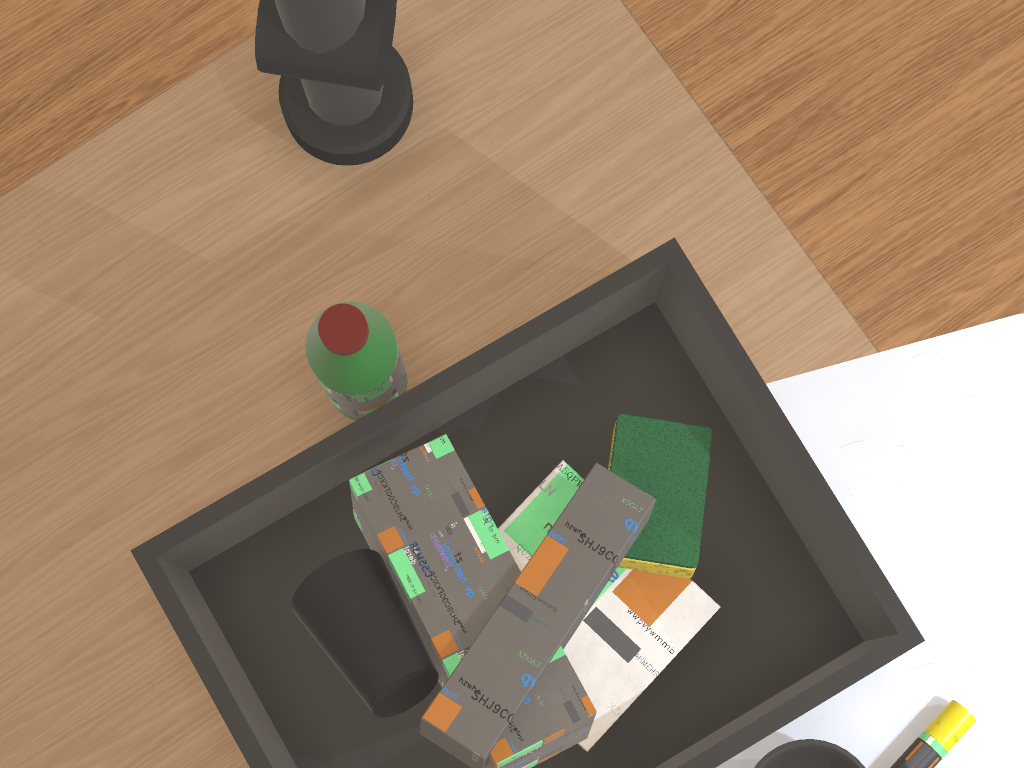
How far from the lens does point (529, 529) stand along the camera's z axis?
122.8cm

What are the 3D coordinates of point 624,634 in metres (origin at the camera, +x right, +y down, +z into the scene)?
(0.074, 0.164, 1.216)

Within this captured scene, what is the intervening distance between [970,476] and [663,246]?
0.285 meters

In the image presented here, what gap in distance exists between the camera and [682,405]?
51.20 inches

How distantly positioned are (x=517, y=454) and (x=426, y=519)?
148 millimetres

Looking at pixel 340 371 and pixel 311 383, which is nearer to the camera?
pixel 340 371

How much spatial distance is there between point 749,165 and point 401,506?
3.415 feet

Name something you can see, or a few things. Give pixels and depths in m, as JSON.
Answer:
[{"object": "box", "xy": [461, 586], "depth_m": 1.148}]

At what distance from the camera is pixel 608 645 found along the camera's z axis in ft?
3.984

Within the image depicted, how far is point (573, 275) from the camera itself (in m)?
1.321

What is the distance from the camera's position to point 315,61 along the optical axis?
1168 millimetres

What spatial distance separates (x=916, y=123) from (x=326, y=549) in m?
1.089

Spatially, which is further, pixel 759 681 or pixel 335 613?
pixel 759 681

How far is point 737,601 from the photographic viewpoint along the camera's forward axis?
4.187ft

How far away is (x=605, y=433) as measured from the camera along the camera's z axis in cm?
129.7

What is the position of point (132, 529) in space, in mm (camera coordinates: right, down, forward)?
(-264, 101, 1289)

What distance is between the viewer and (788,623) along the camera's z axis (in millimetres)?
1273

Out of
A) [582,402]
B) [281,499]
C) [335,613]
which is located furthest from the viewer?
[582,402]
